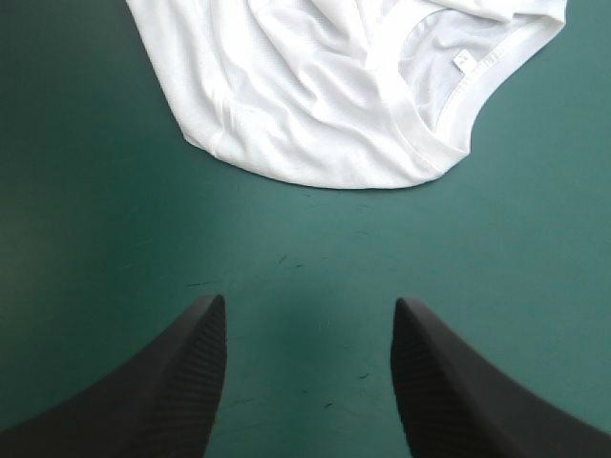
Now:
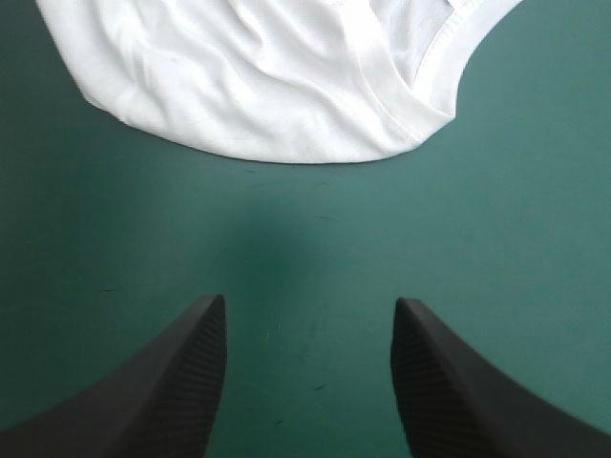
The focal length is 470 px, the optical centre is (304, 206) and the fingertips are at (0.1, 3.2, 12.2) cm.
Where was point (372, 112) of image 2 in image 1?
[402, 150]
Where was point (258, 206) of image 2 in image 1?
[312, 222]
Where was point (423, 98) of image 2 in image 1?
[443, 139]
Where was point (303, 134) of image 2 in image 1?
[347, 165]
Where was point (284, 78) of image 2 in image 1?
[333, 124]
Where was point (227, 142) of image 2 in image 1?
[290, 171]
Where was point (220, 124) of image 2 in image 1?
[284, 157]
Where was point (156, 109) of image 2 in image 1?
[237, 145]
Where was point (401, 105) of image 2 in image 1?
[425, 144]
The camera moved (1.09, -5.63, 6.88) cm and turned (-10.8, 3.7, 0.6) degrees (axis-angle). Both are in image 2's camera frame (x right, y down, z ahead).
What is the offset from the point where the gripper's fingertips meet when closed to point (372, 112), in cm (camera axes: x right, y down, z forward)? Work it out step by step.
In image 1: (402, 150)
Lens distortion: small
Corrected for the turn = (402, 150) rotated by (10.8, -3.7, -0.6) degrees = (373, 57)
Parallax in y = 57 - 112 = -55 px
Pixels from centre = 57 - 206 = -149 px
Depth = (focal length · move down - pixels from centre · move ahead) / parallax = (470 · (-5.63) - (-149) · 6.88) / (-55) = (-2646.1 - (-1025.12)) / (-55) = -1620.98 / (-55) = 29.5 cm
Right of the camera = (x - centre x) · depth / focal length = (372 - 304) · 29.5 / 470 = 4.3 cm
Down from the camera = (y - centre y) · depth / focal length = (112 - 206) · 29.5 / 470 = -5.9 cm
From the fingertips = (right, down, depth) - fingertips = (4.3, -5.9, 29.5) - (0.1, 3.2, 12.2) = (4.2, -9.1, 17.3) cm
Would the fingertips close on that exact spot? no
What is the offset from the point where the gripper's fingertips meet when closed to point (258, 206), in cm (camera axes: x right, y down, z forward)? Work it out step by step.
In image 1: (312, 222)
Lens distortion: small
Corrected for the turn = (312, 222) rotated by (10.8, -3.7, -0.6) degrees = (281, 133)
Parallax in y = 133 - 206 = -73 px
Pixels from centre = 133 - 206 = -73 px
Depth = (focal length · move down - pixels from centre · move ahead) / parallax = (470 · (-5.63) - (-73) · 6.88) / (-73) = (-2646.1 - (-502.24)) / (-73) = -2143.86 / (-73) = 29.4 cm
Right of the camera = (x - centre x) · depth / focal length = (258 - 304) · 29.4 / 470 = -2.9 cm
Down from the camera = (y - centre y) · depth / focal length = (206 - 206) · 29.4 / 470 = 0.0 cm
From the fingertips = (right, down, depth) - fingertips = (-2.9, 0.0, 29.4) - (0.1, 3.2, 12.2) = (-3.0, -3.2, 17.2) cm
Would the fingertips close on that exact spot? no
